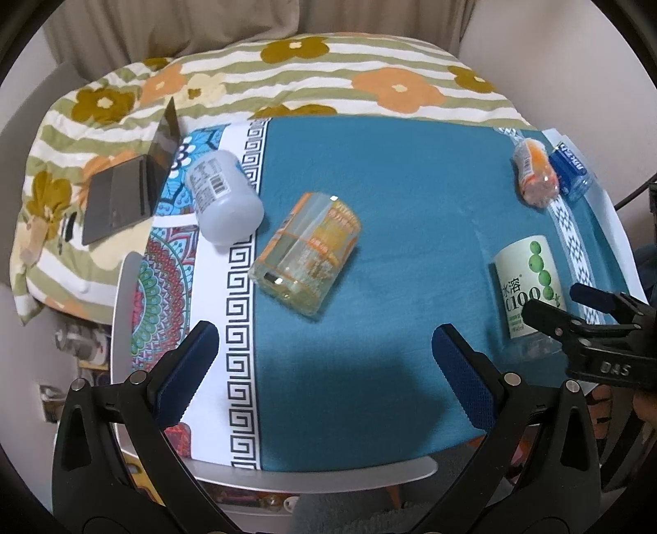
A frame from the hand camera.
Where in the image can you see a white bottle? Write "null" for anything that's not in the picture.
(224, 197)
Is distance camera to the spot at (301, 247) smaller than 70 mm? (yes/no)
No
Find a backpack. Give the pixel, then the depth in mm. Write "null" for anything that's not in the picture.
null
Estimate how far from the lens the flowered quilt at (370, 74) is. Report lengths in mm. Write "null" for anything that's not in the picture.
It's about 672 mm away.
